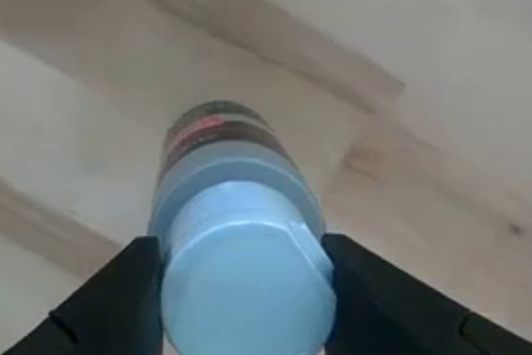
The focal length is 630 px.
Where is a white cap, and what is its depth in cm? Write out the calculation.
Pixel: (246, 304)
Edges: (164, 283), (329, 283)
Size in pixels = 329 - 164 = 165 px
Physical size ~ 2.4 cm
Distance = focal length * physical size / size in pixels = 630 * 2.4 / 165 = 9.2 cm
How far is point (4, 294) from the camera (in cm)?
23.1
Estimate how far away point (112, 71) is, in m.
0.213
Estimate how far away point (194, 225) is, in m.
0.094
